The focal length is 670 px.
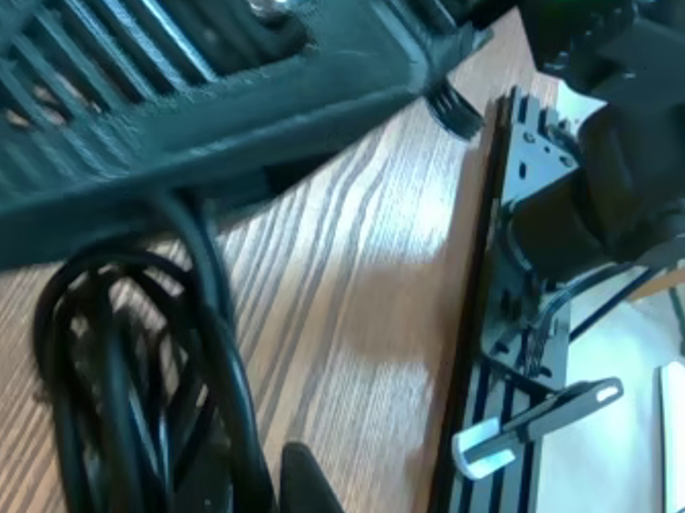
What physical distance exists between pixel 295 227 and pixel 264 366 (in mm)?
92

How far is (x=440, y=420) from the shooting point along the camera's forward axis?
0.416m

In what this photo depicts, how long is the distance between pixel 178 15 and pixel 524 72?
0.546 meters

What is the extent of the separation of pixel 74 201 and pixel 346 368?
0.321 meters

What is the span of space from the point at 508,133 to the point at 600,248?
0.142 m

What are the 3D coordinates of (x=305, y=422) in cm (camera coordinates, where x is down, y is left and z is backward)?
(9.1, 2.1, -36.7)

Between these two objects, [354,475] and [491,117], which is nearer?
[354,475]

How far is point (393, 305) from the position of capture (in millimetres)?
429

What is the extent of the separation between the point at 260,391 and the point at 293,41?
0.282 metres

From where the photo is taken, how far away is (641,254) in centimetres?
37.7

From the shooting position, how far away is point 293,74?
3.85 inches

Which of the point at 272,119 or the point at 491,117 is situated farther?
the point at 491,117

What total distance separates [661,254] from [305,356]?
0.201m

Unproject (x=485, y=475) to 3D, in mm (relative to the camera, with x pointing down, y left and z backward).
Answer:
(124, -80, -391)

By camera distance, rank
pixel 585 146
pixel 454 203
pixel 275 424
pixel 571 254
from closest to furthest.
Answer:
1. pixel 275 424
2. pixel 585 146
3. pixel 571 254
4. pixel 454 203

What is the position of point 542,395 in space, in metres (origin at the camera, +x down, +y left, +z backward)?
(0.087, -0.125, -0.437)

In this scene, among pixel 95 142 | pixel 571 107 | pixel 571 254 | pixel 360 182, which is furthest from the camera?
pixel 571 107

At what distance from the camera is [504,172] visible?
49.5cm

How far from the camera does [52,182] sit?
3.21 inches

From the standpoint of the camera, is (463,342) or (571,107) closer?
(463,342)

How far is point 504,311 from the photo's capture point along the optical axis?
0.437 m

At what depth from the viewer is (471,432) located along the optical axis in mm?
397

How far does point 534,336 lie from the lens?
1.439 ft
